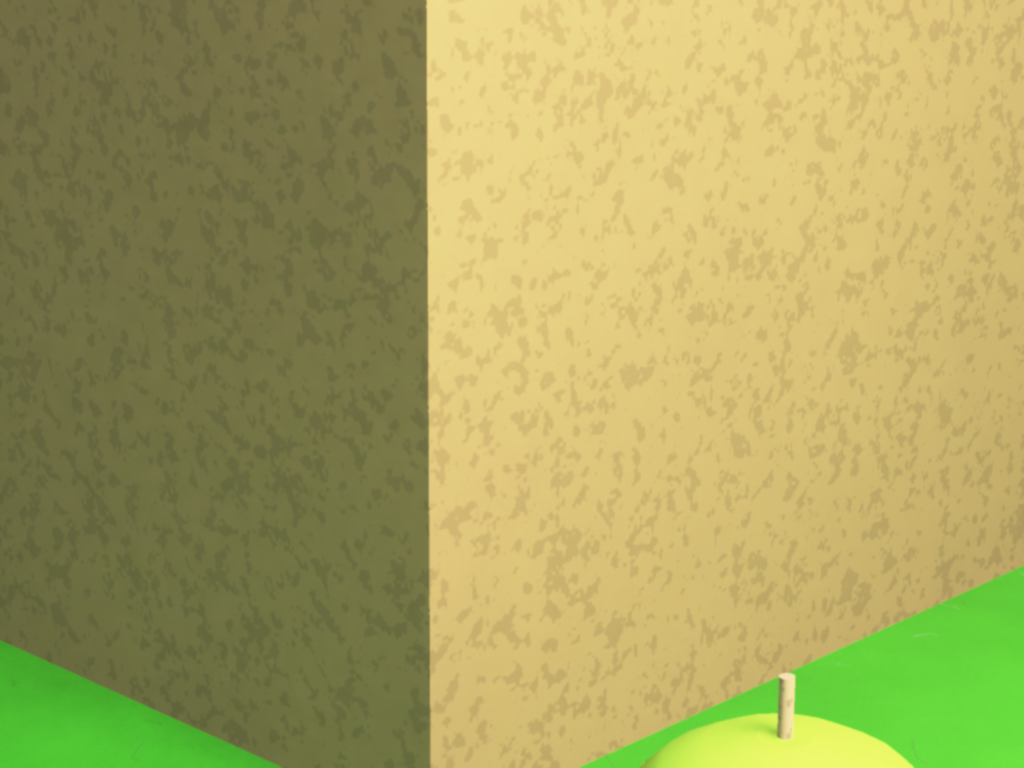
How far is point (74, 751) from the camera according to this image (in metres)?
0.527

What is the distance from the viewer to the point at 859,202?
1.811 ft

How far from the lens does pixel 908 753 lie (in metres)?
0.528

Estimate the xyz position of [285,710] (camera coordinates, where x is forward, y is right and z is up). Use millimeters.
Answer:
(515, -45, -65)

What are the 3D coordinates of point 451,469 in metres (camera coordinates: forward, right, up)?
(0.475, -0.011, -0.016)

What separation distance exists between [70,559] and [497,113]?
15.8cm

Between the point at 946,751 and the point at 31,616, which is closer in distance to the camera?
the point at 946,751

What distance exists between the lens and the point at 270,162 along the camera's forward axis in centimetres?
48.4

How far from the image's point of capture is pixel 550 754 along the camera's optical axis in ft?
1.683

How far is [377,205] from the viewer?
0.466 metres

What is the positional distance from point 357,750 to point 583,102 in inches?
5.25

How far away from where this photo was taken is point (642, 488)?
0.517 metres

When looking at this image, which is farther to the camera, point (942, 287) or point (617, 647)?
point (942, 287)

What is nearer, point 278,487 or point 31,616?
point 278,487

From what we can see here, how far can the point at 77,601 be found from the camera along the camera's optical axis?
0.559m

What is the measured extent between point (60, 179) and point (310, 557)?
3.88 inches

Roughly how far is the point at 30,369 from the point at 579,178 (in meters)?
0.140

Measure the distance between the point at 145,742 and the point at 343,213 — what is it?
12.9cm

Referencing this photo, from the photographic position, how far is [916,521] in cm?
59.4

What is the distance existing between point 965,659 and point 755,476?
7.2cm

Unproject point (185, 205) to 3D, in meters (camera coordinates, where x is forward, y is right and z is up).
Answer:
(0.505, -0.064, 0.035)
